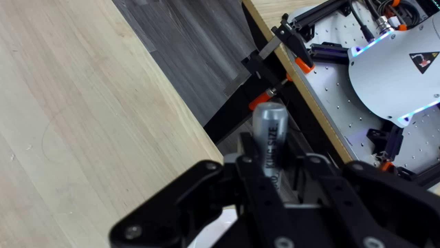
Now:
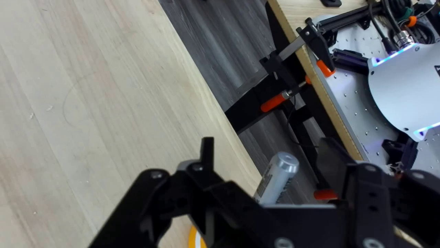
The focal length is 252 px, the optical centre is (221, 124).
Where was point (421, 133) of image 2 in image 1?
[406, 118]
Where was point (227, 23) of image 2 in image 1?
[217, 15]
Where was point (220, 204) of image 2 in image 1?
on the gripper
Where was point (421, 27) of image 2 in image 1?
[405, 5]
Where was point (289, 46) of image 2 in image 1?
[267, 46]
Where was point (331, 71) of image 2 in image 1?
[310, 67]
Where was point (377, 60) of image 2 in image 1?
[357, 50]
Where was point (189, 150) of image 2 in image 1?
[168, 168]
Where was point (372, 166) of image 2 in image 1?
on the gripper
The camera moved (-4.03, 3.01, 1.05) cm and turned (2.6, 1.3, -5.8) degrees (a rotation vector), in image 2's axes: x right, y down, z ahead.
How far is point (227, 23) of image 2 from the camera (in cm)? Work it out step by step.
Same point in image 1: (217, 15)
Lens distortion: small
With the camera's turn undone = (217, 15) rotated by (-2.6, -1.3, 5.8) degrees = (222, 28)
Shift in x = 222 - 227 = -5 px, too small to triangulate
Estimated depth ≈ 171.4 cm
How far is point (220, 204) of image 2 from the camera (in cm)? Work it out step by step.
Same point in image 1: it moves with the camera, so can't triangulate
Estimated depth ≈ 8.9 cm
